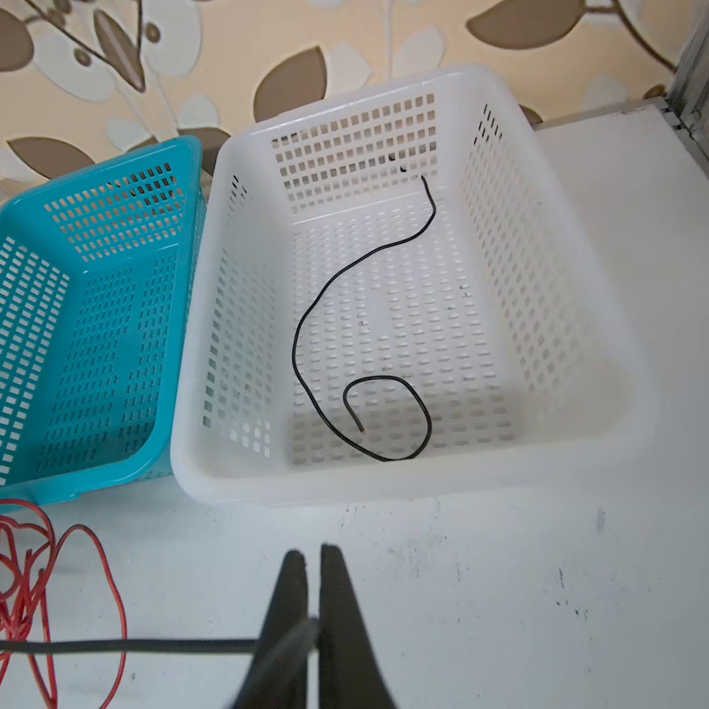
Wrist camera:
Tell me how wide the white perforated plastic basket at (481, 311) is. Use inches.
10.3in.
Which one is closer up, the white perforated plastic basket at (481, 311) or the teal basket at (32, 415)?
The white perforated plastic basket.
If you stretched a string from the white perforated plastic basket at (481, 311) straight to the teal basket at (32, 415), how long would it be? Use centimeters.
45.4cm.
